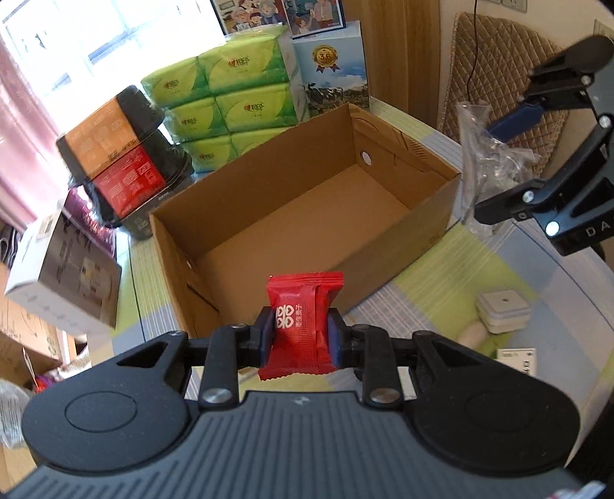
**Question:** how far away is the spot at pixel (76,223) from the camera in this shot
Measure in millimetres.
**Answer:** 368 millimetres

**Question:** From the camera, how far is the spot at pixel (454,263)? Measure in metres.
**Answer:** 0.357 metres

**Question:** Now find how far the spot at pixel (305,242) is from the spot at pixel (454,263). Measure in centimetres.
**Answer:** 22.0 centimetres

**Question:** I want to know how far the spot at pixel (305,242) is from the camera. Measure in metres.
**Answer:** 0.424 metres

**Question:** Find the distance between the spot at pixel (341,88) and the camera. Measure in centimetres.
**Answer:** 49.4 centimetres

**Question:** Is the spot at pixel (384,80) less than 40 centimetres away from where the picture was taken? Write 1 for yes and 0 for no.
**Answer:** 0

